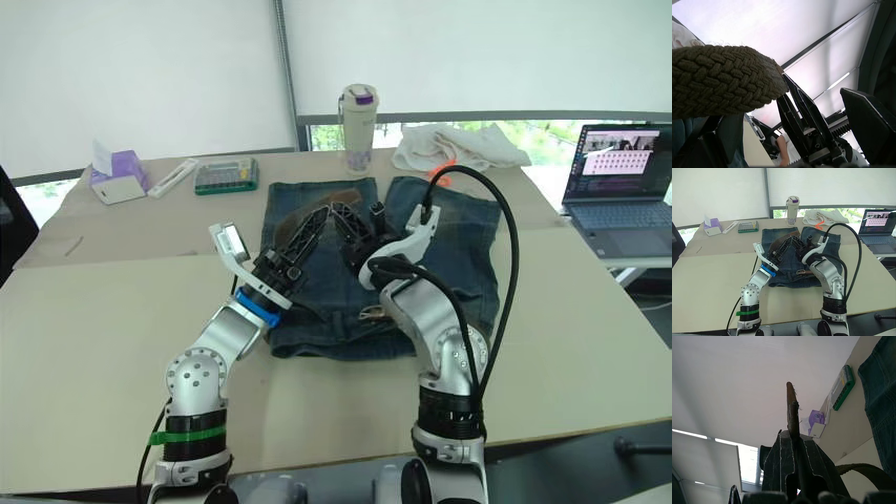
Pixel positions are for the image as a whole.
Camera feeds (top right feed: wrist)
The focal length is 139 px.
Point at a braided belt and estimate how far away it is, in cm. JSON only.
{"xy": [718, 80], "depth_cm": 6.1}
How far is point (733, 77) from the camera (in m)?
0.063
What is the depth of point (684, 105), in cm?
6.1
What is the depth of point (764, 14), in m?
0.921
